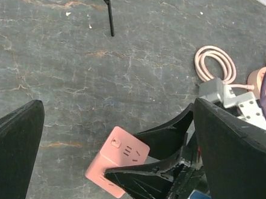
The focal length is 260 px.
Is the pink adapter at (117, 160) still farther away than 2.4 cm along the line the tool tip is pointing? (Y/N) Y
